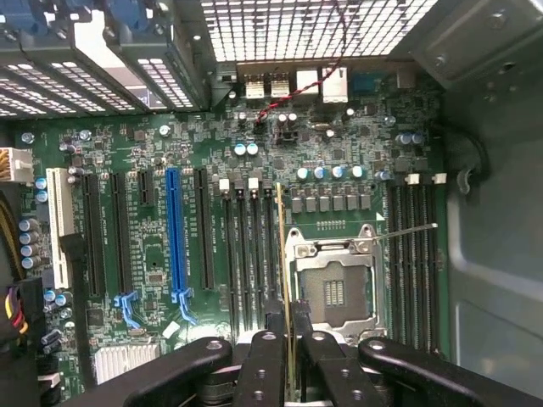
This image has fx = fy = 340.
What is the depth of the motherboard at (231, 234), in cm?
25.5
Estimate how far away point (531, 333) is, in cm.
18.7
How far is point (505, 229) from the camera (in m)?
0.205
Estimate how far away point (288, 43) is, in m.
0.194
